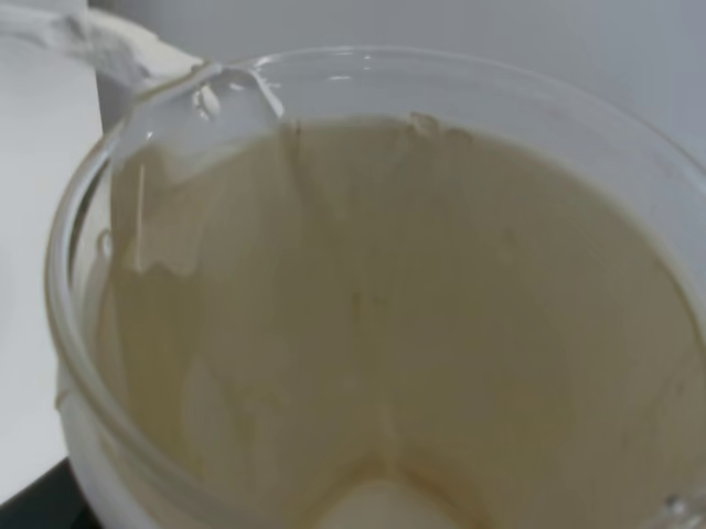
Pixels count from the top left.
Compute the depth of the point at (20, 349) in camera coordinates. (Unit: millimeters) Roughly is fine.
254 mm.

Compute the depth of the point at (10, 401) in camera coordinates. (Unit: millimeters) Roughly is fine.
253 mm.

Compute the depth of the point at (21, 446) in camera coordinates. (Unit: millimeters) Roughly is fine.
257 mm.

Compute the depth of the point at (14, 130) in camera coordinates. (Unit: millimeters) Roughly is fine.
240 mm.

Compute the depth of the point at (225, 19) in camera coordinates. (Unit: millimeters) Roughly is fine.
322 mm.

